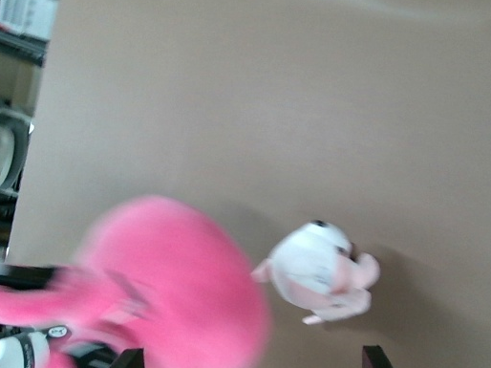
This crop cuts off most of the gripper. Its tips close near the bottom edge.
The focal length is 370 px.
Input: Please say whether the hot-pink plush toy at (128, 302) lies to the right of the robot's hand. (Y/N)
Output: N
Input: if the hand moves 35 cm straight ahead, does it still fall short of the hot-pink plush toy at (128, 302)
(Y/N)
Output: N
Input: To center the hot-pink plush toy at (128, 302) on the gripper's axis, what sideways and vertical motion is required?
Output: left by 13.3 cm; down by 4.4 cm
